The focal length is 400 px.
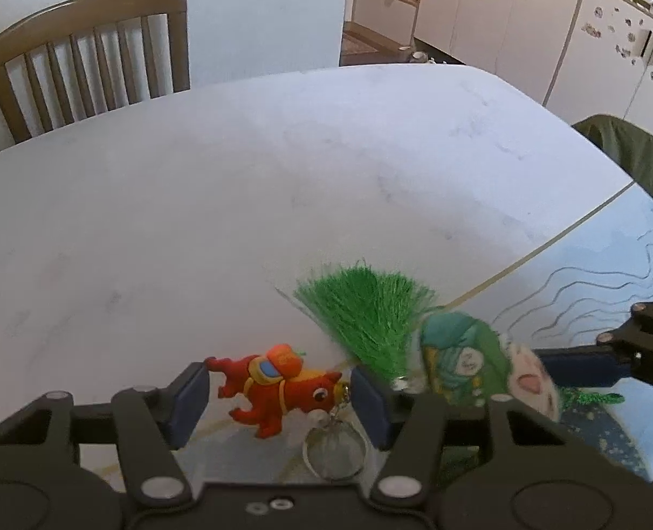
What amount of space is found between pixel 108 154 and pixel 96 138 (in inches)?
1.27

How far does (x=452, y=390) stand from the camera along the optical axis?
13.8cm

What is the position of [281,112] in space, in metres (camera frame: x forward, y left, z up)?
(0.327, 0.036, 0.131)

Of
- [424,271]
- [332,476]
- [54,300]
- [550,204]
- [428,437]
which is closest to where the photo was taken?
[428,437]

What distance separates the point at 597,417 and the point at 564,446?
0.168m

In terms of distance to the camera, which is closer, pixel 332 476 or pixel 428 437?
pixel 428 437

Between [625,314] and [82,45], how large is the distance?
3.252ft

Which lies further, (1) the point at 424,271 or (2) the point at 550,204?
(2) the point at 550,204

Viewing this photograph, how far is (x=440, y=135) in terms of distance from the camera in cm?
34.0

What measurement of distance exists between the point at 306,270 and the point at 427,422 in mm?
146

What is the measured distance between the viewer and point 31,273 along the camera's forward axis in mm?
196

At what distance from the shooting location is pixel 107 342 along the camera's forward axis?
0.178 m

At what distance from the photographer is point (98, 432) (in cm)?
7.9

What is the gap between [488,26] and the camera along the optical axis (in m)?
1.762

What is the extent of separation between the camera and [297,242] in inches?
9.32

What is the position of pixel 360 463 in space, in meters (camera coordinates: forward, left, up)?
(0.159, -0.016, -0.086)

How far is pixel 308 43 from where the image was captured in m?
1.084

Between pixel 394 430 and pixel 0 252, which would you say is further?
pixel 0 252

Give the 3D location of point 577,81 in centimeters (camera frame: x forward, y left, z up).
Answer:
(149.0, -121.5, 86.8)

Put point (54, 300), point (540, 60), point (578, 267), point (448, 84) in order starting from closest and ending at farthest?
1. point (54, 300)
2. point (578, 267)
3. point (448, 84)
4. point (540, 60)

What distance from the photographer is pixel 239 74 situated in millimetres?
1035

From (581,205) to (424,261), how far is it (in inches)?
7.74

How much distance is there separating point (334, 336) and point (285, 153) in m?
0.154
